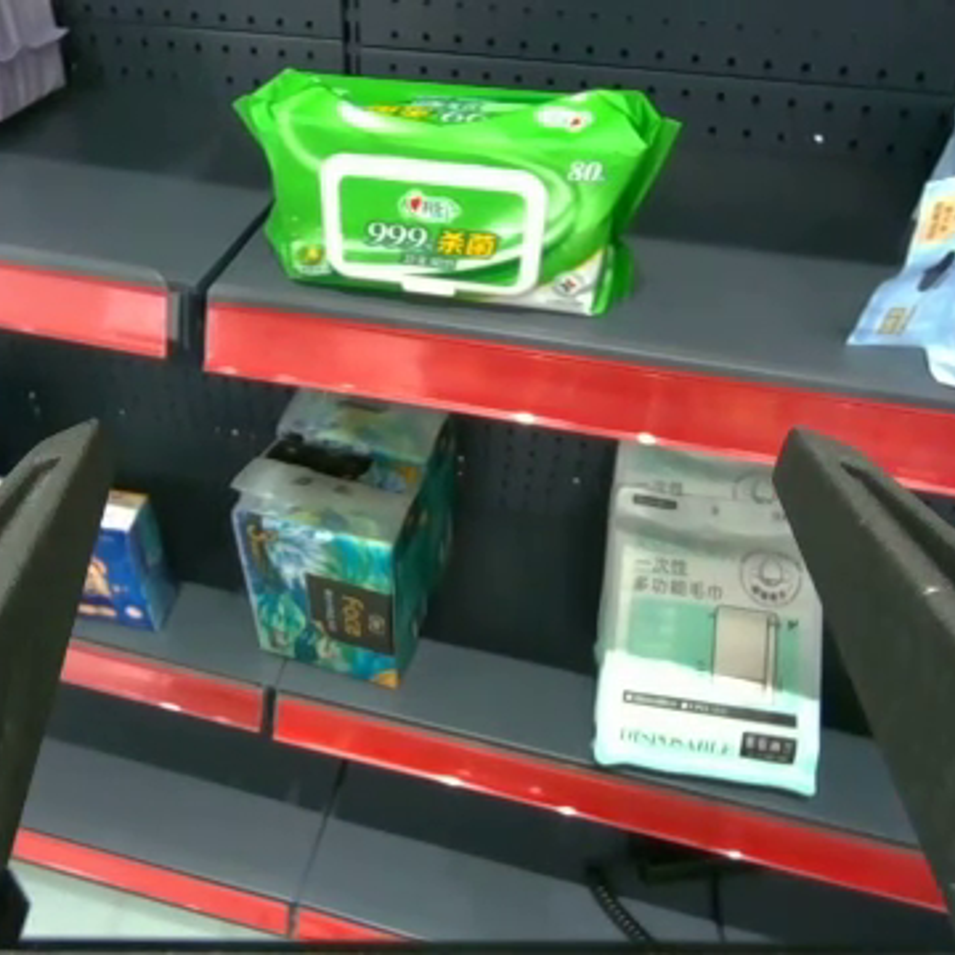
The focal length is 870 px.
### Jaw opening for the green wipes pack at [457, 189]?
About 10.7 centimetres

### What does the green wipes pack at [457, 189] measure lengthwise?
About 18.4 centimetres

